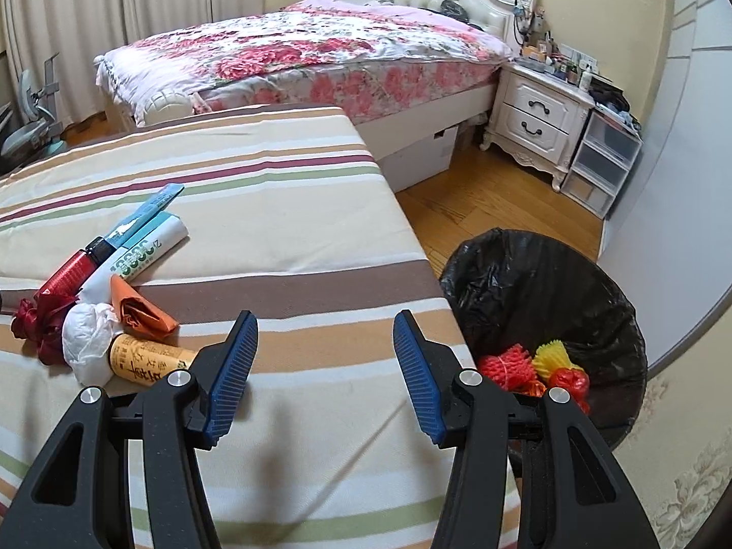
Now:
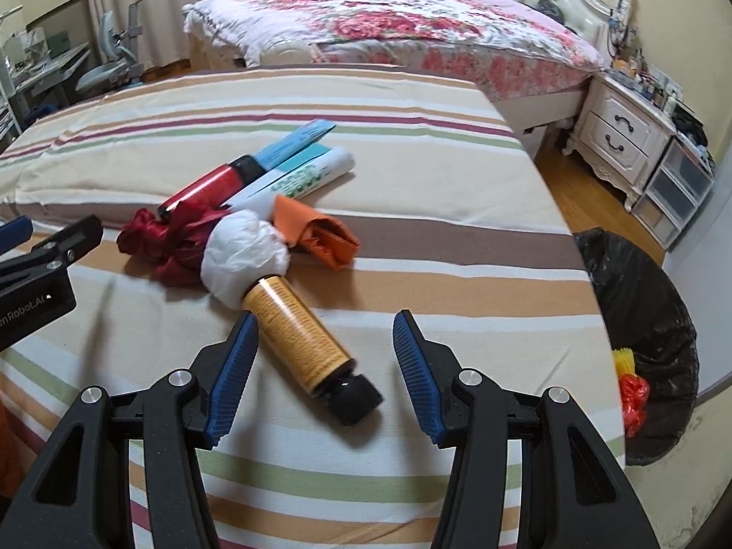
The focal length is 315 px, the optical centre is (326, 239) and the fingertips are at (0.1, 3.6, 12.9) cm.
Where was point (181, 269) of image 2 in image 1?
[52, 351]
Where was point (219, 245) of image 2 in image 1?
[69, 338]
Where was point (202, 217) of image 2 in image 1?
[60, 303]
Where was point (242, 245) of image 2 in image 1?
[84, 340]
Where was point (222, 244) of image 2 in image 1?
[70, 338]
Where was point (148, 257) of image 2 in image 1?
[32, 341]
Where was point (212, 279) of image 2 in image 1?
[72, 366]
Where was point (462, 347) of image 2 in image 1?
[278, 404]
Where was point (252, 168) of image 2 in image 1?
[103, 249]
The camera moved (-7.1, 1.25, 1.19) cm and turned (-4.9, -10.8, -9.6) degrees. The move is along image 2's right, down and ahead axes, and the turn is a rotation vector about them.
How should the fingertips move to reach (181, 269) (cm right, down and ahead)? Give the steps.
Same point in image 1: (52, 351)
Lens distortion: too large to triangulate
Depth by eye ≈ 14.6 cm
Right of the camera ≈ -7.3 cm
Down from the camera ≈ 1.5 cm
Offset = (right, down, depth) - fingertips = (-7.3, 1.5, 14.6) - (0.1, 3.6, 12.9) = (-7.4, -2.1, 1.7) cm
Is that point where the fingertips would close? no
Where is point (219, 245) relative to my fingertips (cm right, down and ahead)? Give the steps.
Same point in image 1: (69, 338)
Lens distortion: too large to triangulate
Depth by eye ≈ 13.3 cm
Right of the camera ≈ -4.7 cm
Down from the camera ≈ 0.2 cm
Offset = (right, down, depth) - fingertips = (-4.7, 0.2, 13.3) - (0.1, 3.6, 12.9) = (-4.8, -3.4, 0.4) cm
Is that point where the fingertips would close? no
